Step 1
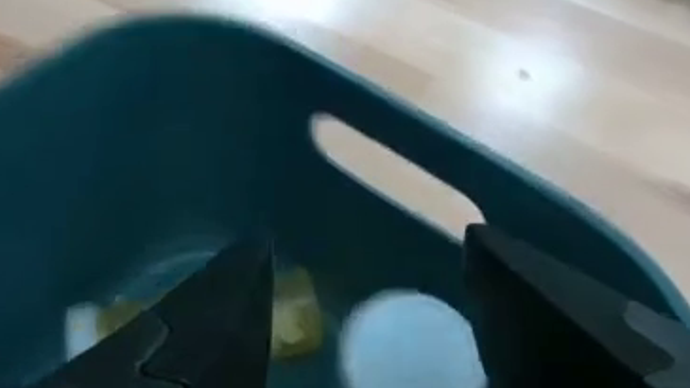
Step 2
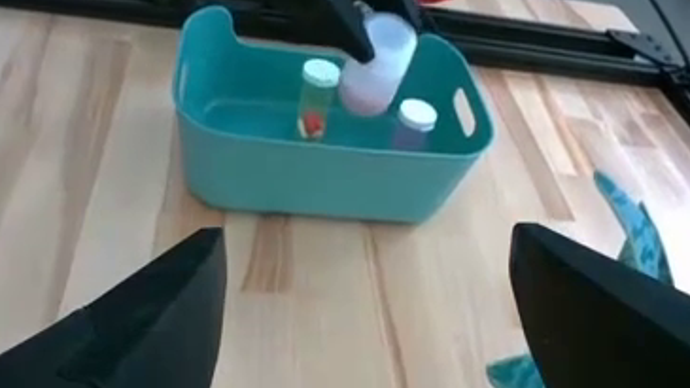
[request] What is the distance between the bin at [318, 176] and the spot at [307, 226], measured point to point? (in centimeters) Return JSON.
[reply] {"value_cm": 5.0}
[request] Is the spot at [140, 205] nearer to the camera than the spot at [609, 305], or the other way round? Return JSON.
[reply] {"value": "spot at [609, 305]"}
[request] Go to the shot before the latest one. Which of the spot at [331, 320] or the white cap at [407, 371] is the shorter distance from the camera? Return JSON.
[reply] {"value": "white cap at [407, 371]"}
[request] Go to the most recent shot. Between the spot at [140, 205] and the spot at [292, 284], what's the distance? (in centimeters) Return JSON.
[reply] {"value_cm": 11.2}
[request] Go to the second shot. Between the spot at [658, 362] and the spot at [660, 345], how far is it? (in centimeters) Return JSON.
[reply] {"value_cm": 0.2}
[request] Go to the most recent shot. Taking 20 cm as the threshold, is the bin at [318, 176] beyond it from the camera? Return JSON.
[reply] {"value": true}
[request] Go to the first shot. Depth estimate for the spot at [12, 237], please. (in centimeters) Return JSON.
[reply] {"value_cm": 14.1}
